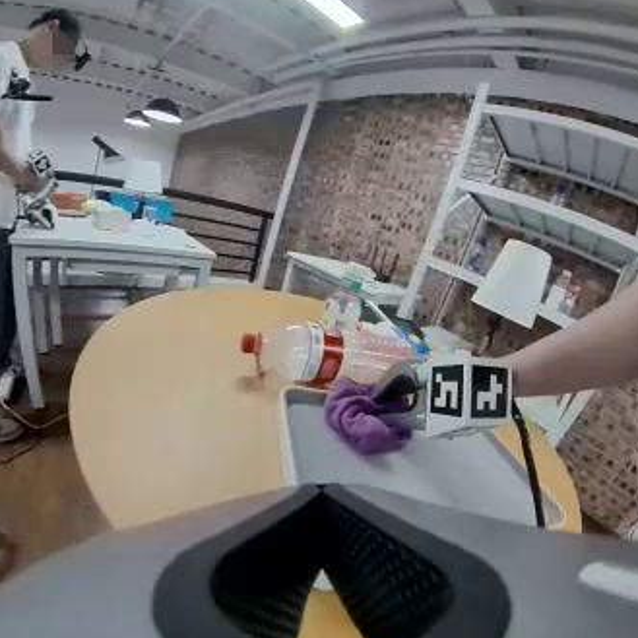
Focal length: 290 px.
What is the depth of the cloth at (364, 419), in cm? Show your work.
Real span ≈ 12.0 cm
Edge pixels: (328, 398), (403, 443)
Apparent span = √((403 - 328)² + (443 - 398)²) = 87 px
Distance = focal length · real span / apparent span = 290 · 12.0 / 87 = 40.0 cm
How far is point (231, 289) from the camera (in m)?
0.824
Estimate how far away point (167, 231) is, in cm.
132.3
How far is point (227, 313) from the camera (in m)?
0.666
